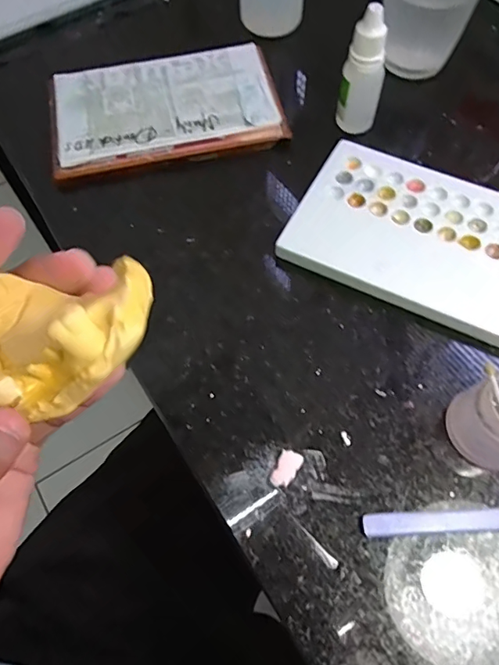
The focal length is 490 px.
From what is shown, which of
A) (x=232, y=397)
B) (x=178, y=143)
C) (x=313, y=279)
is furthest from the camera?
(x=178, y=143)

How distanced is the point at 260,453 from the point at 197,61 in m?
0.275

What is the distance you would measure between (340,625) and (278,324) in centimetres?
14.5

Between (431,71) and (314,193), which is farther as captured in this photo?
(431,71)

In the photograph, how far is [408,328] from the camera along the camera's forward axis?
26.7cm

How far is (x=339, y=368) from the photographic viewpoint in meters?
0.259

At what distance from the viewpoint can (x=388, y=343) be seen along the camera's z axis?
0.264m

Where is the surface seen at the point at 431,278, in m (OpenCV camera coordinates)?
(0.101, -0.030, 0.274)

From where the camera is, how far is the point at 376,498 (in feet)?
0.750

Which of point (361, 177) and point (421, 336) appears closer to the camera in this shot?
point (421, 336)

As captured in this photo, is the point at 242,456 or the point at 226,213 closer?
the point at 242,456

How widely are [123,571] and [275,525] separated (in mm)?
214

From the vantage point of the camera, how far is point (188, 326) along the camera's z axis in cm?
27.1

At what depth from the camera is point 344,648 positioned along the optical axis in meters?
0.204

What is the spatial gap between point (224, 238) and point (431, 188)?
12.8 centimetres

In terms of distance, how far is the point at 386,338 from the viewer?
10.45 inches

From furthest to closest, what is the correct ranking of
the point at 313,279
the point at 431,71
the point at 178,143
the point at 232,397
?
the point at 431,71
the point at 178,143
the point at 313,279
the point at 232,397

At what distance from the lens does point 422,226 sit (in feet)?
0.937

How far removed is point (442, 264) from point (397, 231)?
0.104ft

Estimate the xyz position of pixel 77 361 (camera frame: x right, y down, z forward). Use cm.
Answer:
(-4.4, 0.7, 12.7)

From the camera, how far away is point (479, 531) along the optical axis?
221mm

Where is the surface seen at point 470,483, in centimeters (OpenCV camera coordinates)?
(10.3, 7.0, 23.1)

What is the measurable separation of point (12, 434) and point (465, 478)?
0.196 m
